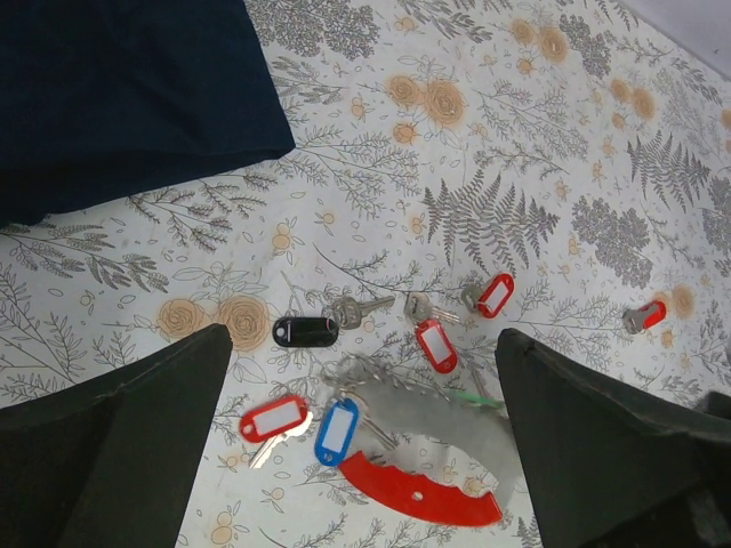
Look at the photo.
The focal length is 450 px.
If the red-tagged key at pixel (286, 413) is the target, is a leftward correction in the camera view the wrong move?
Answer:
No.
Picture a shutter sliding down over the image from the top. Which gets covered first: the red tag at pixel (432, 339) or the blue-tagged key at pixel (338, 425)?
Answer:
The red tag.
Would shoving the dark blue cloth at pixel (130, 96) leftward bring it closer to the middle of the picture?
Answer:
No.
